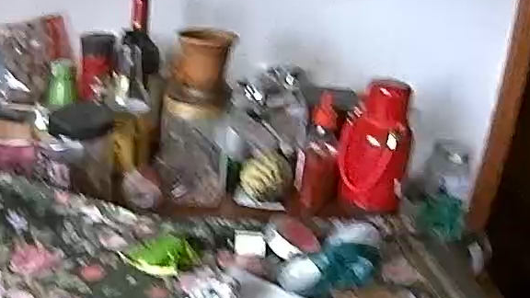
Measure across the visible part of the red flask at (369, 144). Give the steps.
Actual size: about 10.3 cm
Opposite edges: (340, 140), (410, 150)
Apparent size = sqrt((410 - 340)^2 + (150 - 140)^2) = 71 px
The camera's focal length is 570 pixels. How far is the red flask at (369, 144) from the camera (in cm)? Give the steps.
Depth = focal length * actual size / apparent size = 570 * 10.3 / 71 = 82.7 cm
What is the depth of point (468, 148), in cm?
126.0
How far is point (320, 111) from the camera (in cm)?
81.1
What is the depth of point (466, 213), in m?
1.335
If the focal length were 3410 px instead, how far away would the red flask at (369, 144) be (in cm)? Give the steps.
Depth = focal length * actual size / apparent size = 3410 * 10.3 / 71 = 494.7 cm
